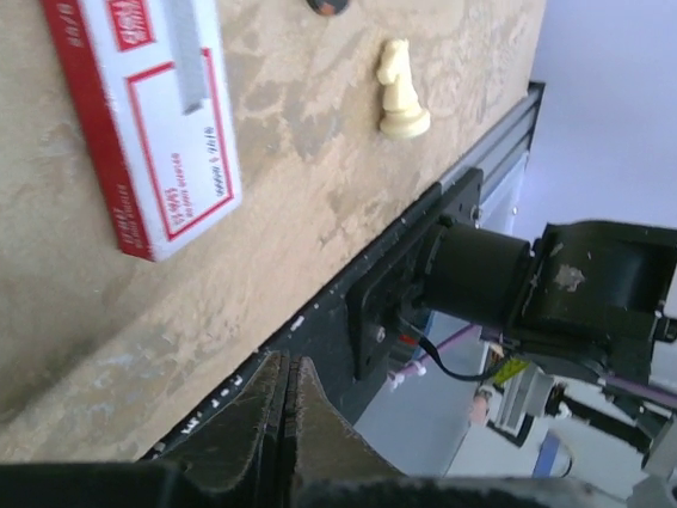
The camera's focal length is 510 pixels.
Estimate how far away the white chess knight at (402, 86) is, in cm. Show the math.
Real size ≈ 4.4 cm
Edges: (399, 39), (406, 138)
Apparent size = √((406 − 399)² + (138 − 39)²) = 99 px
Distance = focal length × real size / apparent size = 510 × 4.4 / 99 = 22.7 cm
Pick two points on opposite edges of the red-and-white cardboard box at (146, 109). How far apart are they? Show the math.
Real size ≈ 3.8 cm
Edges: (82, 130), (225, 85)
Apparent size = √((225 − 82)² + (130 − 85)²) = 150 px
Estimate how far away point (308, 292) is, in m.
0.248
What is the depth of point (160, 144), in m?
0.124
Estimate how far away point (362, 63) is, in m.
0.223
